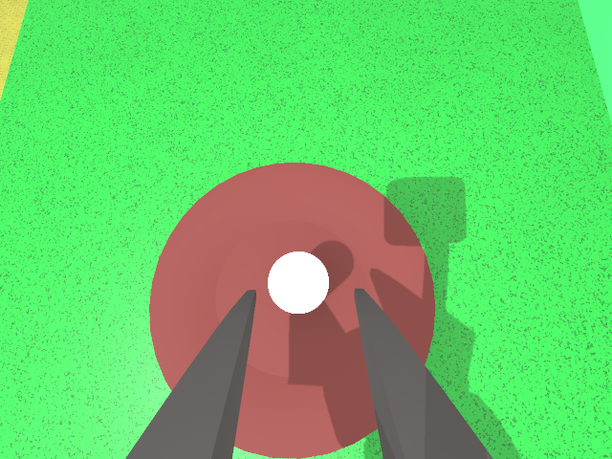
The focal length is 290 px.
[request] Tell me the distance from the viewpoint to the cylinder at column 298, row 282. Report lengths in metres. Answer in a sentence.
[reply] Its depth is about 0.144 meters.
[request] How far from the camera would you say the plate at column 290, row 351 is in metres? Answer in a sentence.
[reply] I'd say 0.202 meters.
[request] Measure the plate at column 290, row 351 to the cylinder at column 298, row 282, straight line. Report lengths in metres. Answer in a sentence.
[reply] That's roughly 0.083 meters.
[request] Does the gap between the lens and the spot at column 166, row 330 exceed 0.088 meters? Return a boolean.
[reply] True
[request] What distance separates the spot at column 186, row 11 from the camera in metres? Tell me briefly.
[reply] Maybe 0.283 meters.
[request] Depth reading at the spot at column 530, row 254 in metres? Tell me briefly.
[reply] Close to 0.211 meters.
